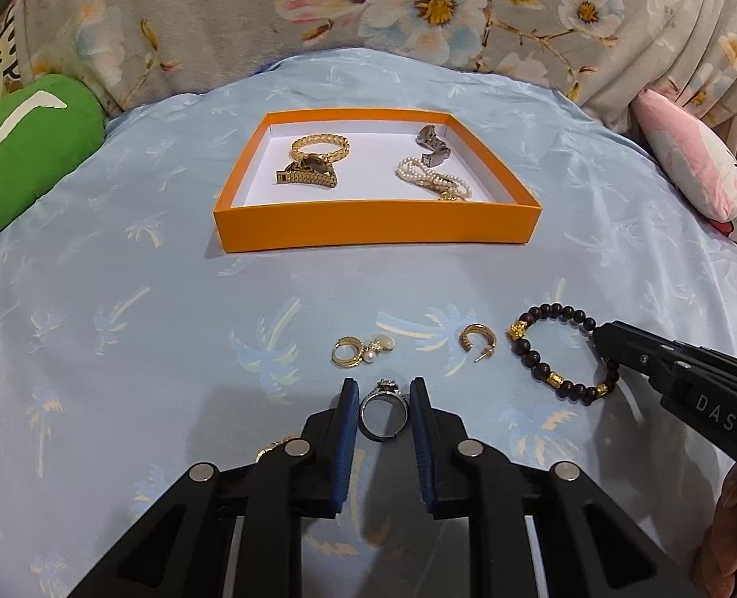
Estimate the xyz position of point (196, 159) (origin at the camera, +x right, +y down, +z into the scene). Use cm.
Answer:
(-18.2, -14.6, 27.9)

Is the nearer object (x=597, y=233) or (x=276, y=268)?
(x=276, y=268)

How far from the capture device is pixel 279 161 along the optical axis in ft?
0.896

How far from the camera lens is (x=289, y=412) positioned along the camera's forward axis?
0.124 m

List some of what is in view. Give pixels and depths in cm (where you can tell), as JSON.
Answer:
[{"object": "pink pillow", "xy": [696, 169]}, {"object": "orange tray", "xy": [378, 224], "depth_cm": 18.3}, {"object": "gold watch", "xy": [308, 173], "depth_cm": 23.6}, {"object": "pale blue bed sheet", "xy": [123, 289], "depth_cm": 16.3}, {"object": "gold pearl earring", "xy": [360, 350], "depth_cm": 14.2}, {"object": "gold hoop earring", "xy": [478, 339]}]

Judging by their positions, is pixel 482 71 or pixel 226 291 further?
pixel 482 71

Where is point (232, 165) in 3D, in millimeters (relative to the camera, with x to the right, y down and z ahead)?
(-131, -128, 268)

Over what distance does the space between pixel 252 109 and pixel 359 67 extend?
0.174m

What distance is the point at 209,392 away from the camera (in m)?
0.126

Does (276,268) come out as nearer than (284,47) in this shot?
Yes

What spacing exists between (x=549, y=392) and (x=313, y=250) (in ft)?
0.501

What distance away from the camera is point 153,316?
15.1 centimetres

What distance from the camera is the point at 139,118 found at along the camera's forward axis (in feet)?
1.112

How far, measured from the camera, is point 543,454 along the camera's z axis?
11.2 centimetres

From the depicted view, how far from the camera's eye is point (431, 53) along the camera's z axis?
0.435 meters

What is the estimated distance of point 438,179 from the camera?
235 mm

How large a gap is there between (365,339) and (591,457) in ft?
0.409

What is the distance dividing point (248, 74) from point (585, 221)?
1.805 ft
